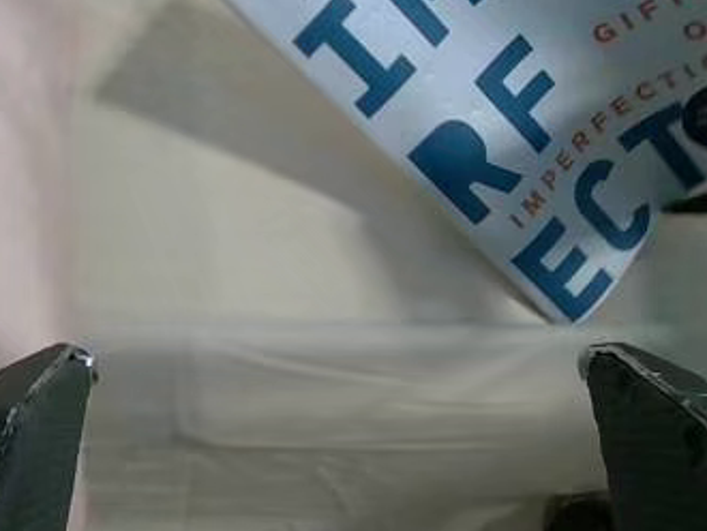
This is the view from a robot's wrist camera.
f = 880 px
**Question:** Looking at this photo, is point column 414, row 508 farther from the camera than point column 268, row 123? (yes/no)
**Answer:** yes

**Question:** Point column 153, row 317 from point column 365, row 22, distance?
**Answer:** ~135 mm

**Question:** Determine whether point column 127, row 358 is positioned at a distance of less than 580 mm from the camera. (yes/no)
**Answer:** yes

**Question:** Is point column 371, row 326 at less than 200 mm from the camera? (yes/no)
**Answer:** no

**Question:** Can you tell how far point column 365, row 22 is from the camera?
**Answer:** Its depth is about 321 mm.

